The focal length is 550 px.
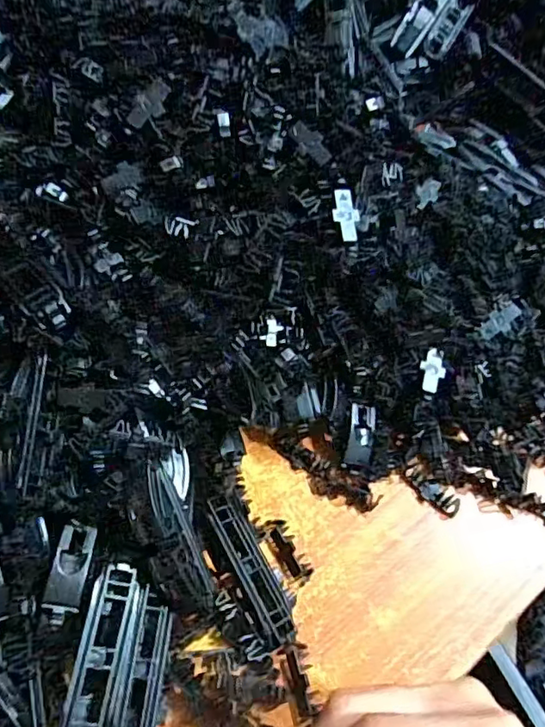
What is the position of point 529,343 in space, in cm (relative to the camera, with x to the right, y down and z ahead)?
(15.8, -1.2, 33.7)

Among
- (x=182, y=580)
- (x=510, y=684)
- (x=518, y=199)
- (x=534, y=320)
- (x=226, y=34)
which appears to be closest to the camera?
(x=182, y=580)

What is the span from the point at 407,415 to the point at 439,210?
0.410 feet

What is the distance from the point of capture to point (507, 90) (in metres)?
0.456

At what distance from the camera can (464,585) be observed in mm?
286

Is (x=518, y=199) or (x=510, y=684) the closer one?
(x=518, y=199)

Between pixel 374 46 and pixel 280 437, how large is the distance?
33.9 cm

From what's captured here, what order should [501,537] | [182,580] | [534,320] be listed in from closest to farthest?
[182,580] < [501,537] < [534,320]

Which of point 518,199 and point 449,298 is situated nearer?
point 449,298

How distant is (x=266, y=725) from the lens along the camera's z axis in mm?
245

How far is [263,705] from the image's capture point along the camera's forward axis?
0.821ft

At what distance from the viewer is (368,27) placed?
46.2 cm

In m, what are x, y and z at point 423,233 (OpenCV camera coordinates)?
(0.087, -0.075, 0.316)

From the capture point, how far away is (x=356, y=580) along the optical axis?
285mm

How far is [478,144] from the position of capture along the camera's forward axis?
17.95 inches

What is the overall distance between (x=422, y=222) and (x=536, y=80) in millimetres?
230

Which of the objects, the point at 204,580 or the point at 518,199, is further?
the point at 518,199

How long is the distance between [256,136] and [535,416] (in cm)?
22.4

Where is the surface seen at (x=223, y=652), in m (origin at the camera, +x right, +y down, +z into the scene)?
(-0.023, 0.138, 0.263)

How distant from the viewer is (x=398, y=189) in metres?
0.316

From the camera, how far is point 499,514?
1.006 feet

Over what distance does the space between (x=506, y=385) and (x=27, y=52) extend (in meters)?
0.327

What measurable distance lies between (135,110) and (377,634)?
0.286 metres
